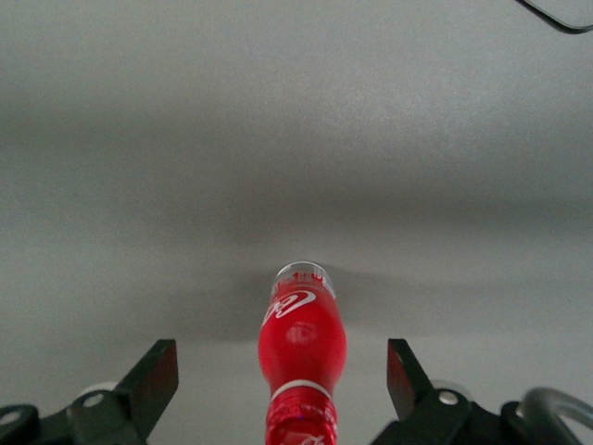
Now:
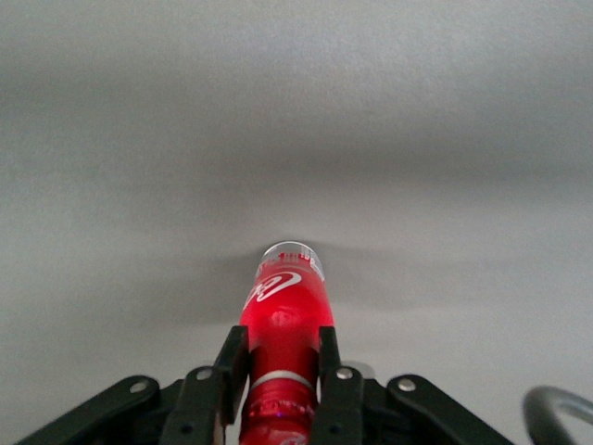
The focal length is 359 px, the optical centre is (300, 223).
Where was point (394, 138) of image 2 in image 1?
[414, 184]
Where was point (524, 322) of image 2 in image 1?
[543, 367]
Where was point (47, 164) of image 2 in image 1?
[92, 198]
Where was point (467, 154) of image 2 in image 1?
[485, 201]
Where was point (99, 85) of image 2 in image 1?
[144, 129]
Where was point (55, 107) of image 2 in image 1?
[103, 147]
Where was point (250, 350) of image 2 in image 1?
moved
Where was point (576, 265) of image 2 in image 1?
out of view
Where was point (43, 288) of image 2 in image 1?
[78, 313]
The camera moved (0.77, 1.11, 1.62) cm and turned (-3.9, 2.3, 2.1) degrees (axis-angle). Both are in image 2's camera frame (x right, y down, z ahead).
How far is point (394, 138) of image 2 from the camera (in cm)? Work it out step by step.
In image 1: (414, 184)
Lens distortion: small
With the camera's turn undone = (414, 184) rotated by (3.9, -2.3, -2.1) degrees = (397, 156)
Disparity in y = 156 − 138 = 18 px
Pixels from centre = 156 − 223 = -67 px
Depth = (focal length × move down − pixels from centre × move ahead) ÷ disparity = (359 × 1.11 − (-67) × 1.62) ÷ 18 = (398.49 − (-108.54)) ÷ 18 = 507.03 ÷ 18 = 28.2 cm
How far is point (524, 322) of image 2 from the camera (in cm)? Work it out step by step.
In image 1: (543, 367)
Lens distortion: small
With the camera's turn undone = (543, 367) rotated by (3.9, -2.3, -2.1) degrees = (522, 328)
Disparity in y = 328 − 322 = 6 px, too small to triangulate
Depth ≈ 31.7 cm
